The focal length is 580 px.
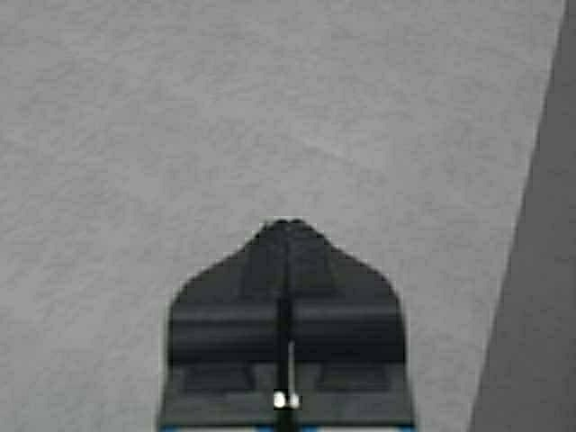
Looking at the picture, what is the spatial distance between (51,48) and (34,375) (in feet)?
2.671

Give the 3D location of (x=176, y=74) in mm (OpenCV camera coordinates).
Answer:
(-329, -309, 1393)

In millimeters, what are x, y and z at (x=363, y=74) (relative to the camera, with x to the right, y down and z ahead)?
(128, -331, 1494)

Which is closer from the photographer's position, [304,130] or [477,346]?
[477,346]

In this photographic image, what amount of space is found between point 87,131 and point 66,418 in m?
0.608

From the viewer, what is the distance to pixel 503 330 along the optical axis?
1108 mm

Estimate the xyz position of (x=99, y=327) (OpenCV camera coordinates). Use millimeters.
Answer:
(-371, 218, 1001)

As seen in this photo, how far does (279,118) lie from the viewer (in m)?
1.354

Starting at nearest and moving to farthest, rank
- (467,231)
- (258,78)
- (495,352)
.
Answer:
(495,352) → (467,231) → (258,78)

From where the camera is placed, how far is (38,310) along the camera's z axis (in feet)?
3.295

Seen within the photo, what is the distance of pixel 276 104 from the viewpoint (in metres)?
1.379

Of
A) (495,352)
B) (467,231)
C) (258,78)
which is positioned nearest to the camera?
(495,352)

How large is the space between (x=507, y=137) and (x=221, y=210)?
2.414 feet

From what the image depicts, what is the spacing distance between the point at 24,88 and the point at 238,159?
0.515m

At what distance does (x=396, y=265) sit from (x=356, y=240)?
0.095 meters

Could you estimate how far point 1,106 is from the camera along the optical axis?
125.9 centimetres

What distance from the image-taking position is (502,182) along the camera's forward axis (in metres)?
1.337

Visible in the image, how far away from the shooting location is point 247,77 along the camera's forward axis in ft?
4.656

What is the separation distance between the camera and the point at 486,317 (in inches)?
44.04

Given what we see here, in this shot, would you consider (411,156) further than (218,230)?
Yes

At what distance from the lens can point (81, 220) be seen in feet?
3.672

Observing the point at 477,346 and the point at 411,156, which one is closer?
the point at 477,346

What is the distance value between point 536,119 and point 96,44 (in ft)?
3.695
